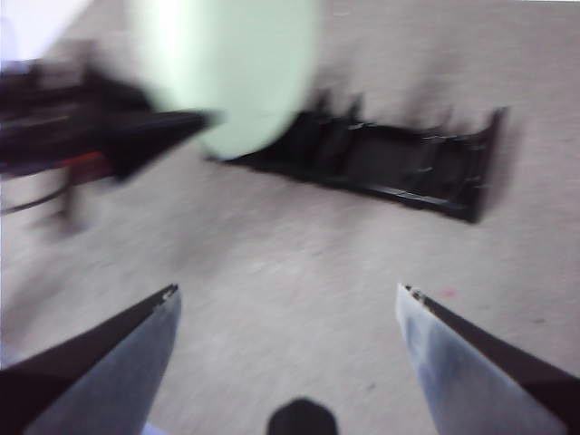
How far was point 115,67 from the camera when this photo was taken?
0.821 metres

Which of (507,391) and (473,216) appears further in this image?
(473,216)

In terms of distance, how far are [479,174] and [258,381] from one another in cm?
32.8

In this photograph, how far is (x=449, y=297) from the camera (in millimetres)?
454

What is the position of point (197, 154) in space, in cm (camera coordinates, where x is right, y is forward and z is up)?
(-15.9, 65.0, 9.8)

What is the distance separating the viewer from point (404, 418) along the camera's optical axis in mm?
403

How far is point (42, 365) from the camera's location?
0.078 m

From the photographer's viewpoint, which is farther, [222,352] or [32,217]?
[32,217]

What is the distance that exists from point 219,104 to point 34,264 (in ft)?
1.290

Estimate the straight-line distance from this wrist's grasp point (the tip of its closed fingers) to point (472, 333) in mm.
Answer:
55

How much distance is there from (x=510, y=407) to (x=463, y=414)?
1.9cm

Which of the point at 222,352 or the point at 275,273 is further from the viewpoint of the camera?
the point at 275,273

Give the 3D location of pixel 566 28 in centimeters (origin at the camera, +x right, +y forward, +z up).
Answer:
(40.5, 61.2, 28.3)

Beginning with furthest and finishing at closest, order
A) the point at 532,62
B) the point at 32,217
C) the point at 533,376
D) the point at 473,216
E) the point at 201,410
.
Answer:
the point at 32,217 → the point at 532,62 → the point at 473,216 → the point at 201,410 → the point at 533,376

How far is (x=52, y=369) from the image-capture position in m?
0.076

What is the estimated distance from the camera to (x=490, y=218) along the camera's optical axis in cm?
48.9

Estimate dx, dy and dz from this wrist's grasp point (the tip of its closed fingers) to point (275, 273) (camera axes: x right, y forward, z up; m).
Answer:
(-0.028, 0.380, -0.046)

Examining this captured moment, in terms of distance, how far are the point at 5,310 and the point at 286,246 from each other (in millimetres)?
408

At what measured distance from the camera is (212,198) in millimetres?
597

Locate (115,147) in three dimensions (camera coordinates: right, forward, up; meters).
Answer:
(-0.151, 0.342, 0.058)

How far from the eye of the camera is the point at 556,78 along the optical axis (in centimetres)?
57.0

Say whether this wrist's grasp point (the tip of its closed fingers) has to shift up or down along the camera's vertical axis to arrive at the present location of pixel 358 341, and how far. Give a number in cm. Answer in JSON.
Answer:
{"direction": "down", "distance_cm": 11.2}

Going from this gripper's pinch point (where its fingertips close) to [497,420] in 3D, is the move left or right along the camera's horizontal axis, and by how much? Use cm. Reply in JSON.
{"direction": "right", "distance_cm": 4.1}

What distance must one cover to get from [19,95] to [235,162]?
33.0 centimetres

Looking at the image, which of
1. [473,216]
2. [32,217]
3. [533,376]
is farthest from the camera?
[32,217]

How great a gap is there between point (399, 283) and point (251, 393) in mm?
206

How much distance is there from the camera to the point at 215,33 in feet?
1.301
